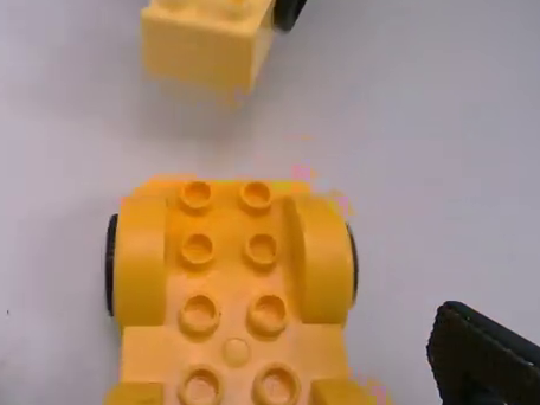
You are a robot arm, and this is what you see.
Q1. Would the gripper still be short of the yellow block at column 209, row 17 after advancing 100mm in the direction it points? Write 1 for yes and 0 for no.
A1. 0

